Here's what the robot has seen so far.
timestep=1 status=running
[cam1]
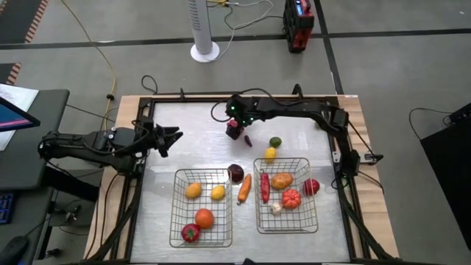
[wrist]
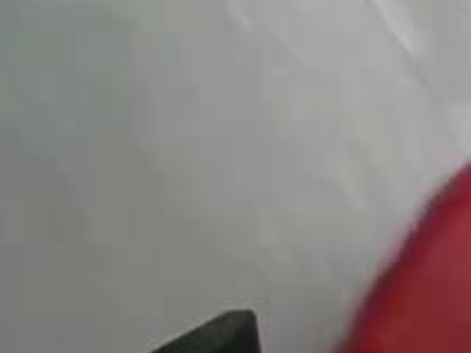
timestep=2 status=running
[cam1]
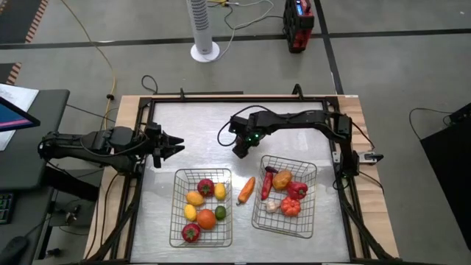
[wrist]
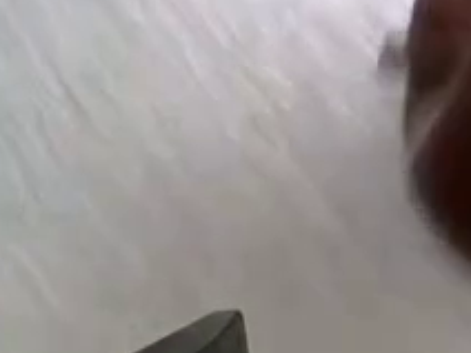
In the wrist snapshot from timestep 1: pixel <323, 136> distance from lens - 192 mm
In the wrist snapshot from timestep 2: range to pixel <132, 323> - 184 mm
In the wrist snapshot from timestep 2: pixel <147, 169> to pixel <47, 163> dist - 25 mm
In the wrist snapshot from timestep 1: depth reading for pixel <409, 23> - 193 mm
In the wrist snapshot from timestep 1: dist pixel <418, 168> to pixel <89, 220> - 88 mm
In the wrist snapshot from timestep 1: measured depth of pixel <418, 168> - 183 mm
